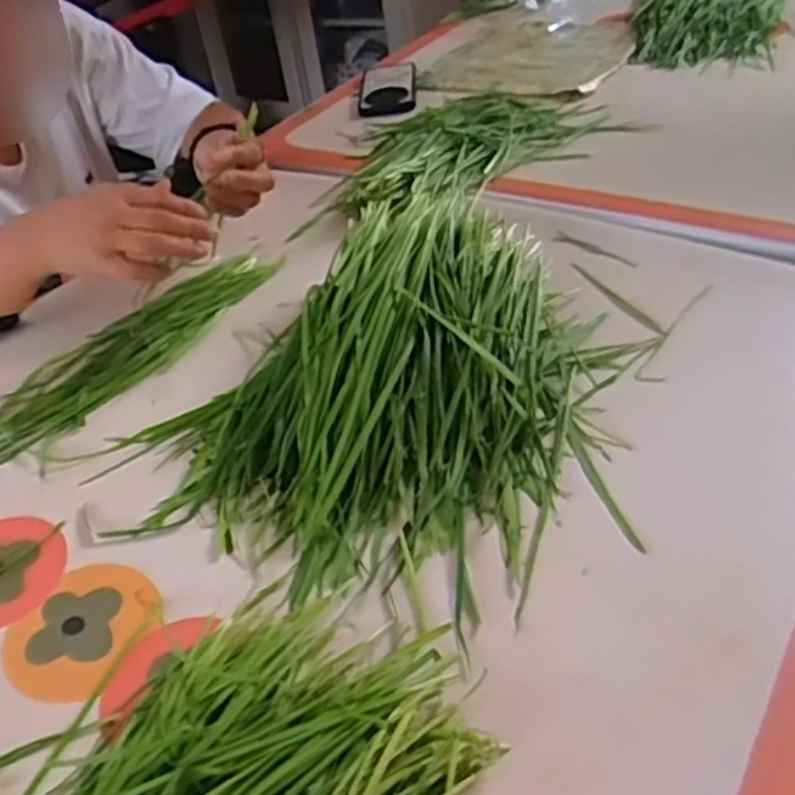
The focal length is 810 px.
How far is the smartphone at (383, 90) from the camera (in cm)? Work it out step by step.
Edges: (359, 90), (416, 90)
Actual span across the view ≈ 7.9 cm
Span in pixels = 416 - 359 = 57 px
Distance = focal length × actual span / span in pixels = 810 × 7.9 / 57 = 112.3 cm
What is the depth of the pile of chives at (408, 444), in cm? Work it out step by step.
Edges: (97, 534), (637, 534)
Actual span across the view ≈ 40.0 cm
Span in pixels = 637 - 97 = 540 px
Distance = focal length × actual span / span in pixels = 810 × 40.0 / 540 = 60.0 cm
